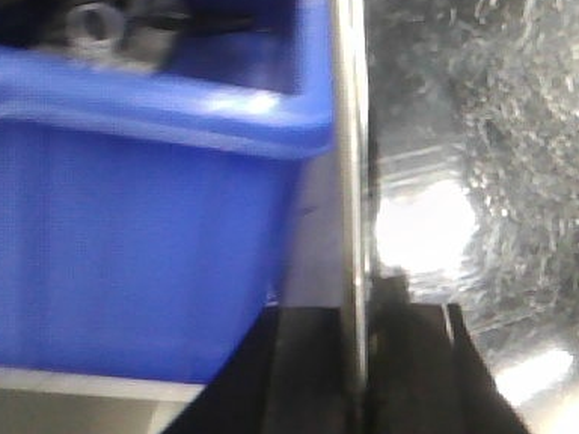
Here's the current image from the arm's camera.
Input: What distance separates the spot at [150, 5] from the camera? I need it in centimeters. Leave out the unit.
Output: 65
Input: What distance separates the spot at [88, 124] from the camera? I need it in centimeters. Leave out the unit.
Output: 29
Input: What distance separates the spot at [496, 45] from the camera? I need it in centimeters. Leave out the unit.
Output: 17
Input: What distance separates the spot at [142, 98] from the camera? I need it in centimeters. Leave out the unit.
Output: 28
